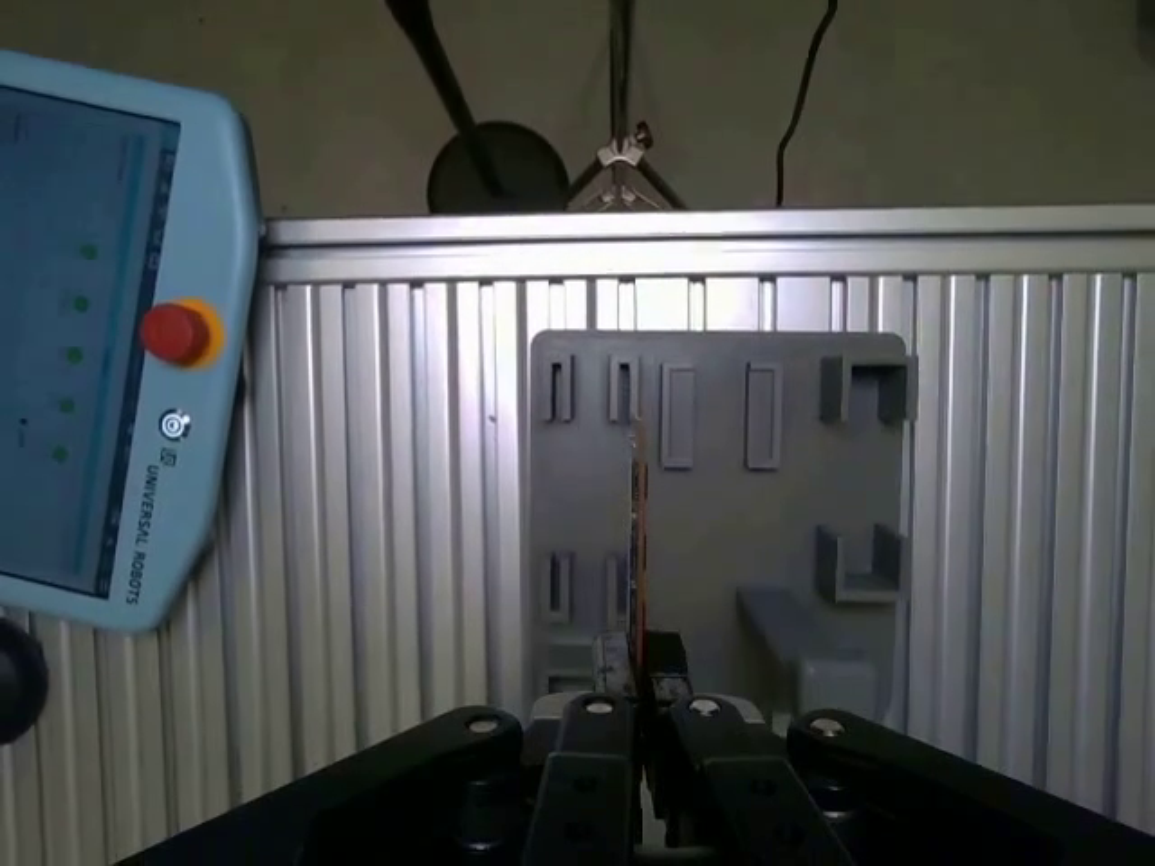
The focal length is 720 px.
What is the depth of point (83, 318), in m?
0.379
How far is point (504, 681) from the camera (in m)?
0.418
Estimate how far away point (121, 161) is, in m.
0.367
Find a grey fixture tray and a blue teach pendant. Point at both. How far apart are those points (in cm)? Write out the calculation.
Grey fixture tray: pixel (758, 524), depth ≈ 39.9 cm
Blue teach pendant: pixel (91, 361), depth ≈ 38.1 cm
Gap across the image ≈ 37.4 cm
Depth gap = 39.9 - 38.1 = 1.8 cm
Distance = sqrt(gap across the image^2 + depth gap^2) = sqrt(37.4^2 + 1.8^2) = 37.4 cm
